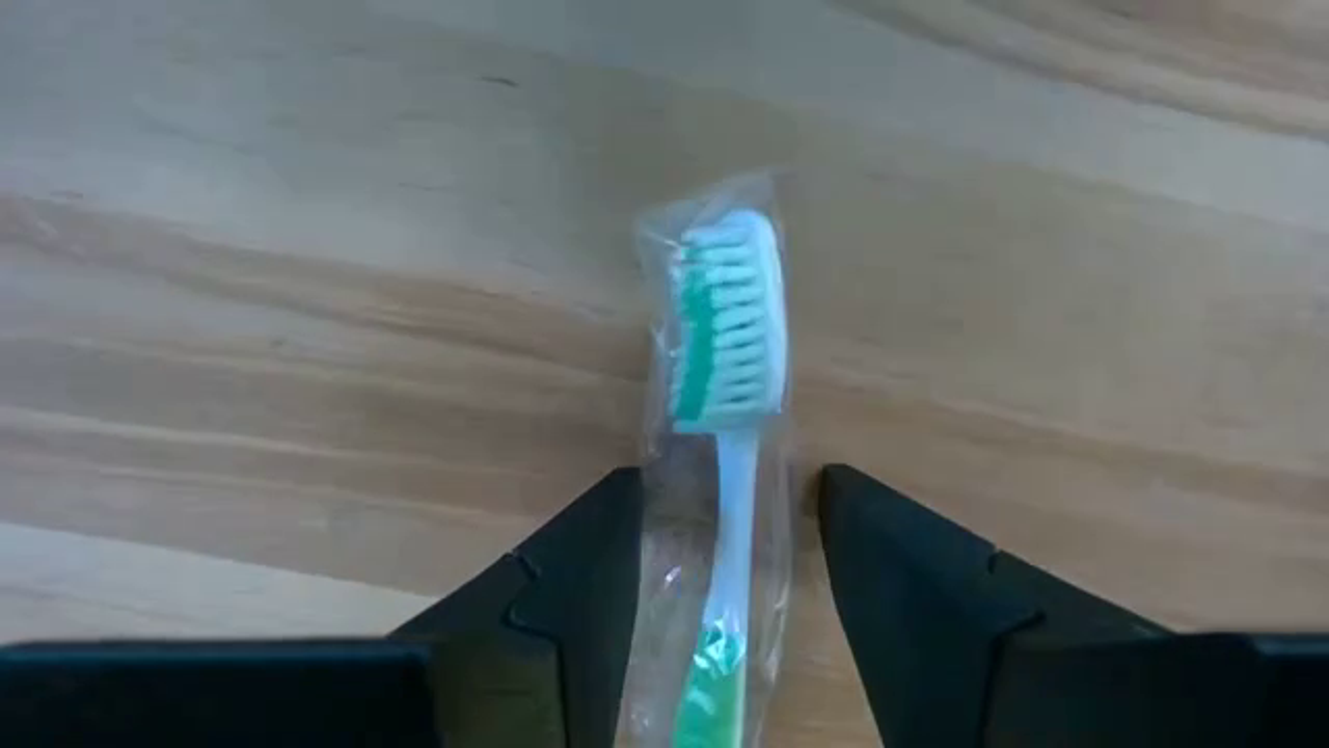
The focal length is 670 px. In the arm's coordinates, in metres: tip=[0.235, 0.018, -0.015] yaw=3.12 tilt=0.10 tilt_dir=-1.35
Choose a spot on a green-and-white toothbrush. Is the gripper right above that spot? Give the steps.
Green-and-white toothbrush: pixel (723, 416)
Spot straight below the gripper: (742, 487)
Error right in the picture ≈ -0.003 m
Error up in the picture ≈ 0.014 m
Picture right, in the arm's axes = (cos(yaw), sin(yaw)) = (cos(3.12), sin(3.12)) = (-1.000, 0.022)
Picture up, in the arm's axes = (-sin(yaw), cos(yaw)) = (-0.022, -1.000)
Move = error right · picture right + error up · picture up = -0.003 · (-1.000, 0.022) + 0.014 · (-0.022, -1.000) = (0.003, -0.014) m
Target = tip + move = (0.235, 0.018) + (0.003, -0.014) = (0.238, 0.004) m
Distance to move = √(0.003² + (-0.014)²) = 0.014 m
Lined up (within 0.02 m)? 0.014 < 0.02, so yes
